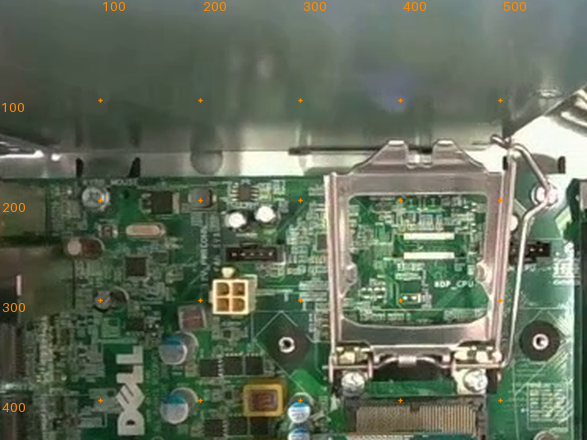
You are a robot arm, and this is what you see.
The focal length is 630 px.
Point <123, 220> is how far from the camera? around 0.191 m
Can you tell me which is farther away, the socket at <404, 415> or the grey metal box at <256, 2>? the socket
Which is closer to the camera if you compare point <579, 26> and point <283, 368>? point <579, 26>
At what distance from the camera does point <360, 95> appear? around 0.120 m
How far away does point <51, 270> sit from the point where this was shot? around 0.179 m
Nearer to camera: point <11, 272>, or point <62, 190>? point <11, 272>
